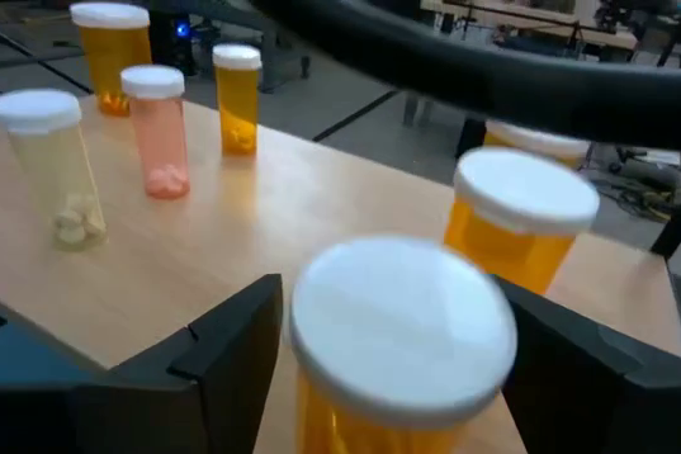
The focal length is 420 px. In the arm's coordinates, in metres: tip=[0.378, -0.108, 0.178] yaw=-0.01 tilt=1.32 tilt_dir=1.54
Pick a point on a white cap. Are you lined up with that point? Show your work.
White cap: pixel (403, 322)
Going straight down, the gripper lands at: (369, 399)
Offset right in the picture ~ -0.004 m
Offset up in the picture ~ -0.029 m (as if seen from straight overhead; perspective puts the point's pixel above the landing spot)
Picture right, in the arm's axes = (cos(yaw), sin(yaw)) = (cos(-0.01), sin(-0.01)) = (1.000, -0.010)
Picture up, in the arm's axes = (-sin(yaw), cos(yaw)) = (0.010, 1.000)
Move = offset right * picture right + offset up * picture up = -0.004 * (1.000, -0.010) + (-0.029) * (0.010, 1.000) = (-0.004, -0.029) m
Goal = tip + move = (0.378, -0.108) + (-0.004, -0.029) = (0.374, -0.137) m
Length of the move = sqrt((-0.004)**2 + (-0.029)**2) = 0.029 m
Lined up (within 0.02 m)? 0.029 >= 0.02, so no
